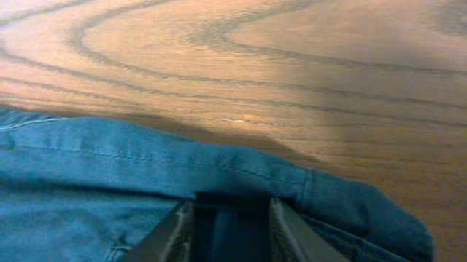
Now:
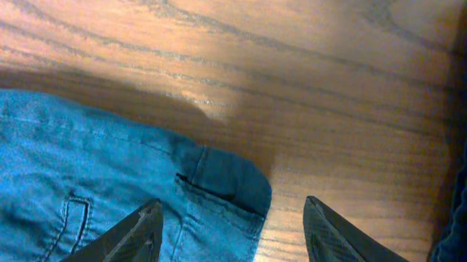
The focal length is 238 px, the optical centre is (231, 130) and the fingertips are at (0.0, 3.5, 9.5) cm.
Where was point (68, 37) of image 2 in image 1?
[129, 76]
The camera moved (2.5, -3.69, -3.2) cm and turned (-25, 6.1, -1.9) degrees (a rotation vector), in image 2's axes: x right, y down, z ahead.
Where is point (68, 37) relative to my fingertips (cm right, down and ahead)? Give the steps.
Same point in image 1: (129, 76)
Lens distortion: small
Without the rotation = (129, 76) rotated by (25, -6.1, 1.9) degrees = (71, -69)
Shift in y = -69 - 37 = -106 px
Pixels from centre = -69 - 130 = -199 px
Depth = (focal length · move down - pixels from centre · move ahead) / shift = (238 · (-3.69) - (-199) · (-3.2)) / (-106) = (-878.22 - 636.8) / (-106) = -1515.02 / (-106) = 14.3 cm
Right of the camera ≈ -9.9 cm
Down from the camera ≈ -5.7 cm
From the fingertips = (right, down, depth) - fingertips = (-9.9, -5.7, 14.3) - (0.0, 3.5, 9.5) = (-9.9, -9.2, 4.8) cm
Between the fingers? no
